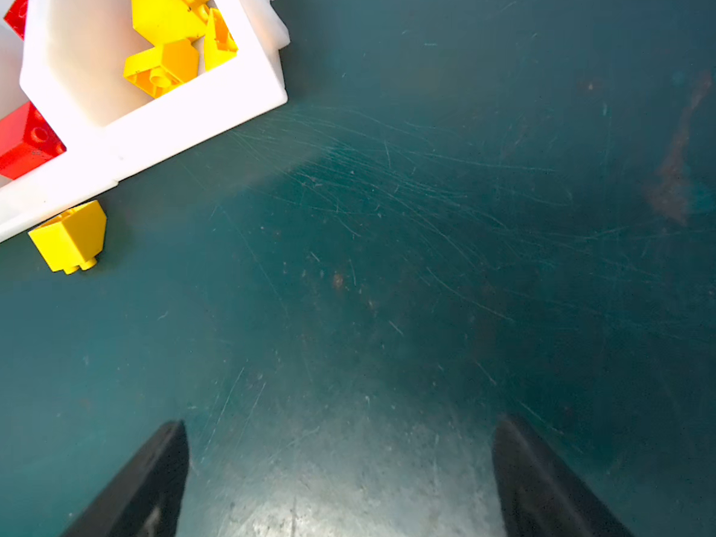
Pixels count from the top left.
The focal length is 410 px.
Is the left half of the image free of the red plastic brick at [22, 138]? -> no
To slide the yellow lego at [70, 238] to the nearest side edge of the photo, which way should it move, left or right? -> left
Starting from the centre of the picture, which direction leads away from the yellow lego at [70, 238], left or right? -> right
